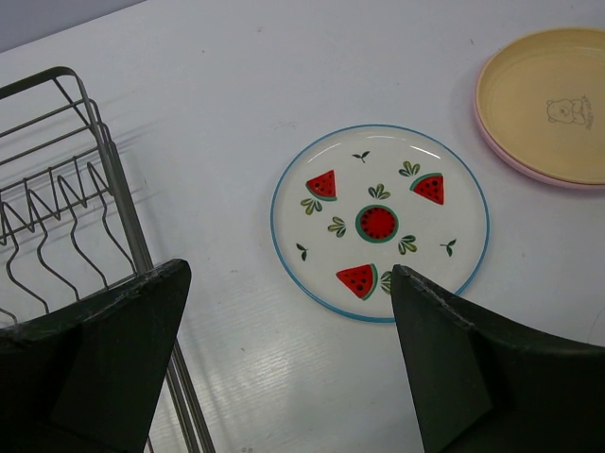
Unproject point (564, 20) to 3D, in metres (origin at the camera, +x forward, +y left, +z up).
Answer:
(0.464, -0.331, 0.265)

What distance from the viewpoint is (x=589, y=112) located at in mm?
398

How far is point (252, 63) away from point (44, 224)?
31.5 centimetres

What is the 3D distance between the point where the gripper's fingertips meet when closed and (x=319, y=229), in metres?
0.226

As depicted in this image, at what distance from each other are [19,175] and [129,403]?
0.463 meters

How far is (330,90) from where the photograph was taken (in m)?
0.453

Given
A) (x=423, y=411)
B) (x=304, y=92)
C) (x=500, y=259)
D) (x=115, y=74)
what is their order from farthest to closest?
(x=115, y=74) → (x=304, y=92) → (x=500, y=259) → (x=423, y=411)

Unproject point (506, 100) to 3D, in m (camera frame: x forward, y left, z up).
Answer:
(0.413, -0.229, 0.146)

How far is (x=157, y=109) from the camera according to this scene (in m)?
0.464

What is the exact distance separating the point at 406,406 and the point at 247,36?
484 mm

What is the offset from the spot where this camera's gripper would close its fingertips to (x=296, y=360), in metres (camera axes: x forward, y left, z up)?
(0.185, 0.000, -0.101)

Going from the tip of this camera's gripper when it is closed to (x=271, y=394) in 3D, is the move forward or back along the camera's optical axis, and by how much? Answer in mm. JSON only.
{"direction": "forward", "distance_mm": 176}

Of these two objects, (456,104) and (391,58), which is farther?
(391,58)

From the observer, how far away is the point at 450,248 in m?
0.353

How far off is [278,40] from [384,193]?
0.271m

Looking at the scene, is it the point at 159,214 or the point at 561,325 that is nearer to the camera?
the point at 561,325

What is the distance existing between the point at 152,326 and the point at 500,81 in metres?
0.456

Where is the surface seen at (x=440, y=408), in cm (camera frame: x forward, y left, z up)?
(9.6, -3.6, -4.7)

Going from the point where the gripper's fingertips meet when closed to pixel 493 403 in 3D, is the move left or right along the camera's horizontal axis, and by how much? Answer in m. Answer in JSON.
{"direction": "right", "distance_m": 0.042}

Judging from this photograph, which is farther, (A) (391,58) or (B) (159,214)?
(A) (391,58)

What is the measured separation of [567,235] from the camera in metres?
0.357

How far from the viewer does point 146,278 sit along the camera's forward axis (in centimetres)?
12.0

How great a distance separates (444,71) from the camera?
1.472 ft

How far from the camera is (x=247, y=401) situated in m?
0.325

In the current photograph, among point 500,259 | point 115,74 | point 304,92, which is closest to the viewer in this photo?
point 500,259

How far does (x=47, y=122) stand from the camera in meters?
0.473

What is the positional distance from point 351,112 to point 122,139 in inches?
10.99
